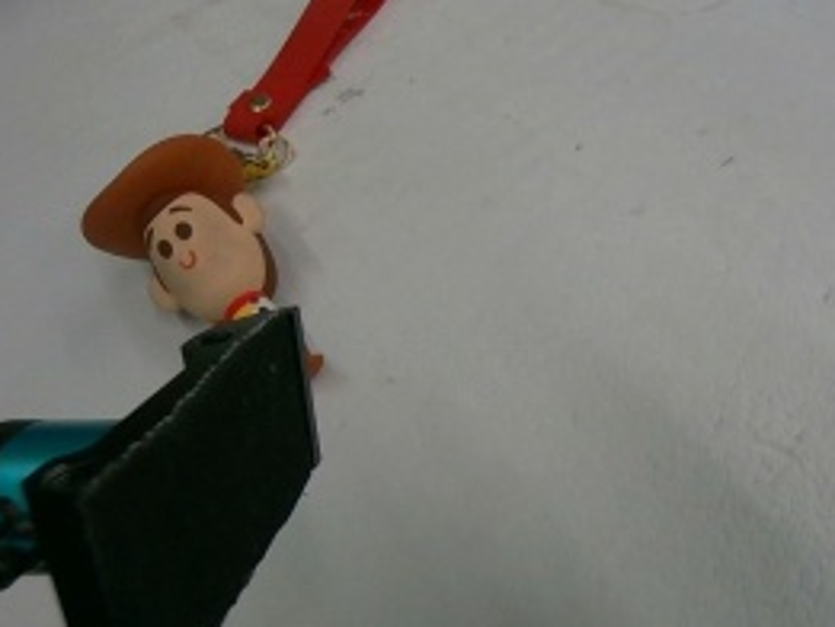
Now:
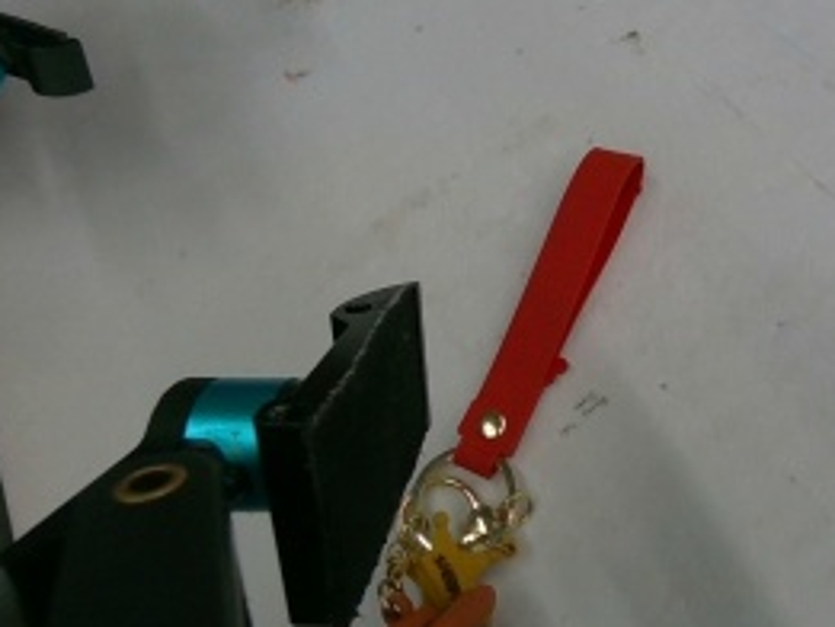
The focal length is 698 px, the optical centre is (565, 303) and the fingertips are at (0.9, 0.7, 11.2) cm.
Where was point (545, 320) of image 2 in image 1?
[311, 42]
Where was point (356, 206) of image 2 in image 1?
[158, 8]
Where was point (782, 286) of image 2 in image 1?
[508, 18]
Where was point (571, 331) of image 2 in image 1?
[337, 54]
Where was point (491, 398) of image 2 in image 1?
[262, 88]
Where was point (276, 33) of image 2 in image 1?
out of view
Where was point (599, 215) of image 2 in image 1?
out of view
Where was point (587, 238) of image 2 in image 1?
out of view
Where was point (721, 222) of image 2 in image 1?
out of view
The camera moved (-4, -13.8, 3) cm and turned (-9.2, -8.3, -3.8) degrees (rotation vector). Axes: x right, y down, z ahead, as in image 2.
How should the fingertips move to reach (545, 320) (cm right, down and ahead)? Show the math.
Match in image 1: (311, 42)
Lens distortion: small
With the camera's turn undone = (311, 42) rotated by (9.2, 8.3, 3.8) degrees = (428, -95)
Disparity in y = -95 − 320 = -415 px
Pixels from centre = -95 − 303 = -398 px
Depth = (focal length × move down − pixels from centre × move ahead) ÷ disparity = (698 × (-13.8) − (-398) × 3) ÷ (-415) = (-9632.4 − (-1194)) ÷ (-415) = -8438.4 ÷ (-415) = 20.3 cm
Right of the camera = (x − centre x) × depth ÷ focal length = (545 − 565) × 20.3 ÷ 698 = -0.6 cm
Down from the camera = (y − centre y) × depth ÷ focal length = (320 − 303) × 20.3 ÷ 698 = 0.5 cm
Offset = (right, down, depth) − fingertips = (-0.6, 0.5, 20.3) − (0.9, 0.7, 11.2) = (-1.5, -0.2, 9.1) cm
Between the fingers? no
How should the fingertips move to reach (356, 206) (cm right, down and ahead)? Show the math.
Match in image 1: (158, 8)
Lens distortion: small
With the camera's turn undone = (158, 8) rotated by (9.2, 8.3, 3.8) degrees = (280, -132)
Disparity in y = -132 − 206 = -338 px
Pixels from centre = -132 − 303 = -435 px
Depth = (focal length × move down − pixels from centre × move ahead) ÷ disparity = (698 × (-13.8) − (-435) × 3) ÷ (-338) = (-9632.4 − (-1305)) ÷ (-338) = -8327.4 ÷ (-338) = 24.6 cm
Right of the camera = (x − centre x) × depth ÷ focal length = (356 − 565) × 24.6 ÷ 698 = -7.4 cm
Down from the camera = (y − centre y) × depth ÷ focal length = (206 − 303) × 24.6 ÷ 698 = -3.4 cm
Offset = (right, down, depth) − fingertips = (-7.4, -3.4, 24.6) − (0.9, 0.7, 11.2) = (-8.3, -4.1, 13.4) cm
Between the fingers? no
